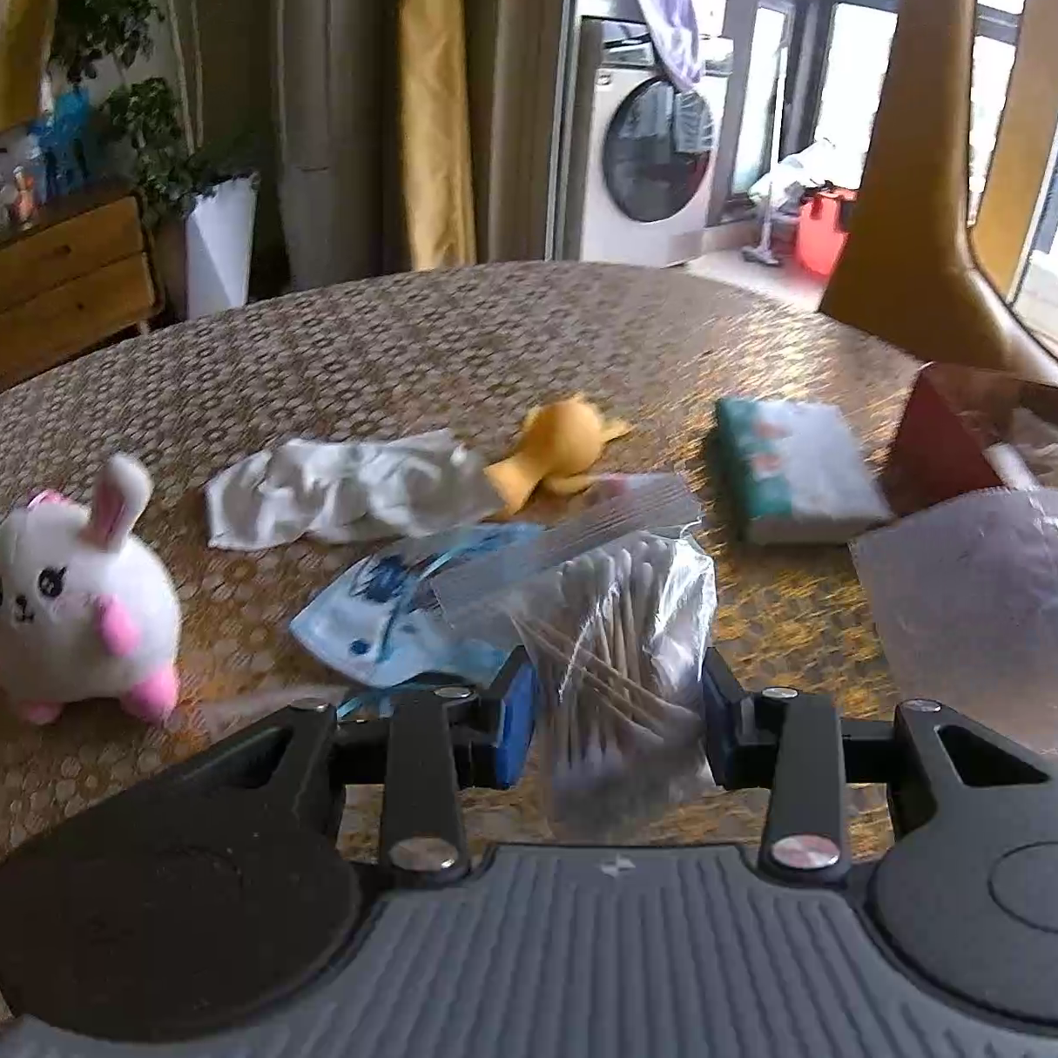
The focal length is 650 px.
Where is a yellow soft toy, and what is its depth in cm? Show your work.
Position in the image: (566, 434)
Opposite edges: (521, 437), (587, 487)
Size in pixels = √((587 - 521)² + (487 - 437)²) = 83 px
Actual size ≈ 4.6 cm
Distance from the camera = focal length · actual size / size in pixels = 650 · 4.6 / 83 = 36.0 cm
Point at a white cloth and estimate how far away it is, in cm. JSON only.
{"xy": [411, 486], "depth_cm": 34.0}
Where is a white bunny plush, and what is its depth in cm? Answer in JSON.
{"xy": [72, 603], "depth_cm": 17.9}
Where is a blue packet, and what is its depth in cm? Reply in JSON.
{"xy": [377, 627], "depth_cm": 27.2}
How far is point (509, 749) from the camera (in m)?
0.099
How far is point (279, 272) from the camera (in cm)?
161.0
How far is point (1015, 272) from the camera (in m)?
0.854
